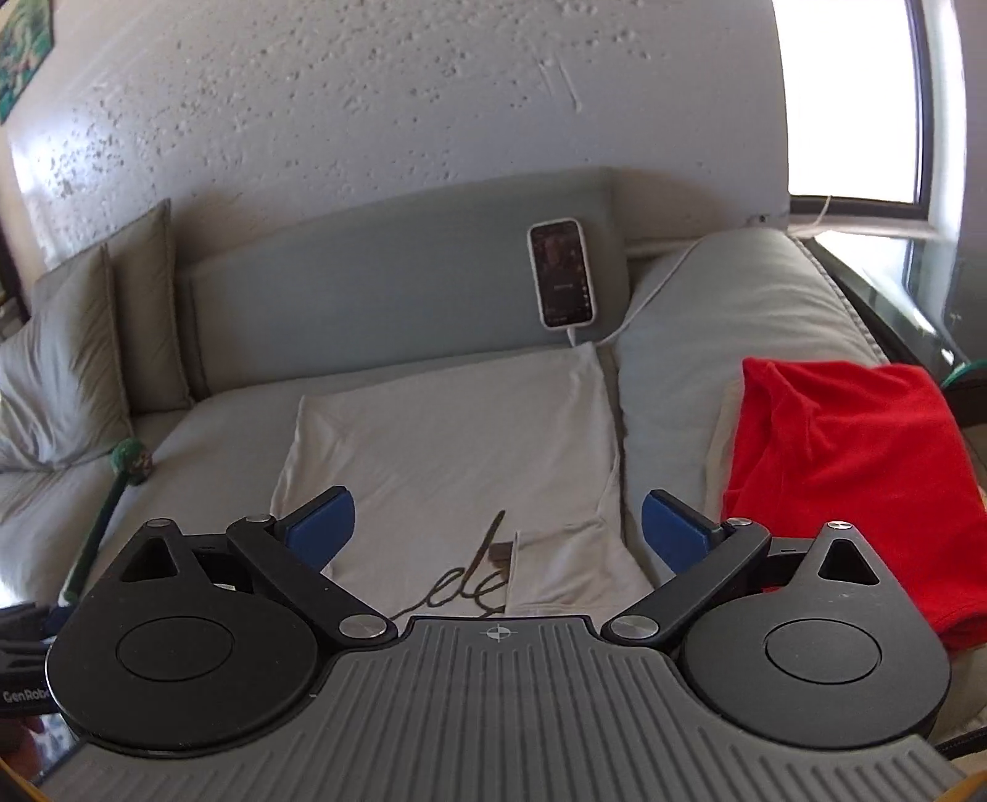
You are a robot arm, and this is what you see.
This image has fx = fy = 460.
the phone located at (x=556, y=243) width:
3 inches
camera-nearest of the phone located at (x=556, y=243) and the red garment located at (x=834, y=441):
the red garment
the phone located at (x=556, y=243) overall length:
6 inches
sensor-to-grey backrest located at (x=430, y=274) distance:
28 inches
